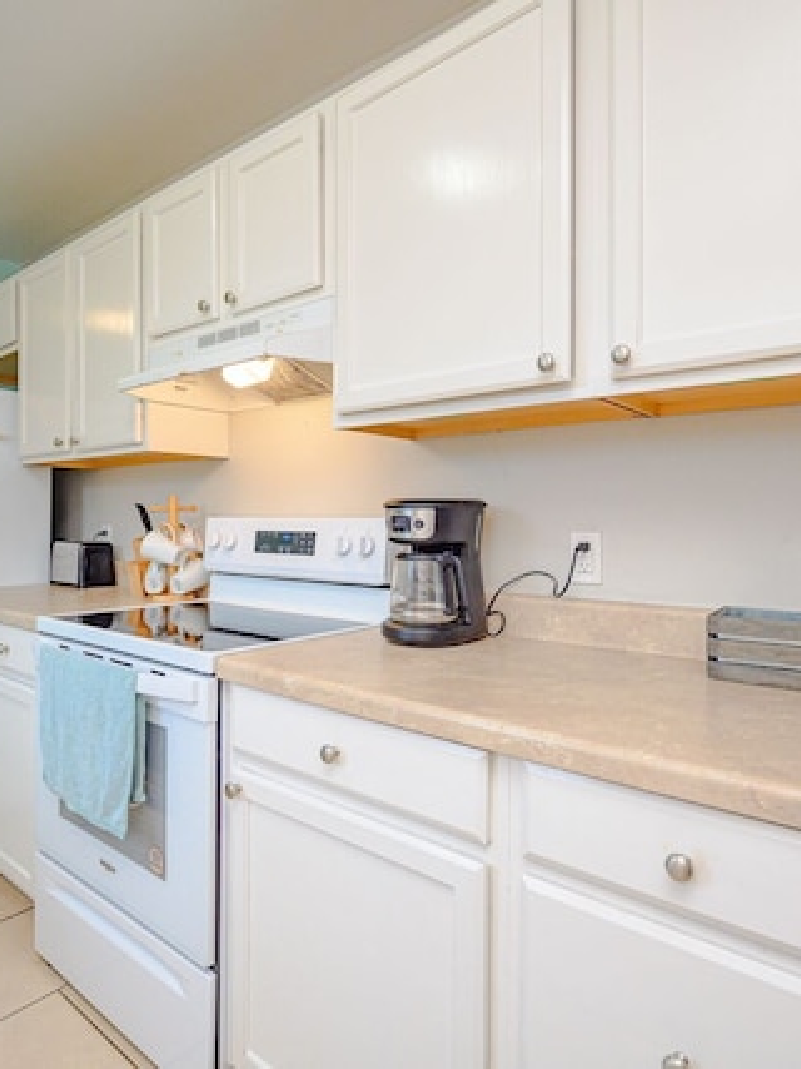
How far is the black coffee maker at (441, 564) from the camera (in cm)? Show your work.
Edges: (435, 498), (435, 647)
Real size ≈ 32.5 cm
Apparent size = 647 - 498 = 149 px
Focal length ≈ 680 px
Depth = focal length × real size / apparent size = 680 × 32.5 / 149 = 148.3 cm
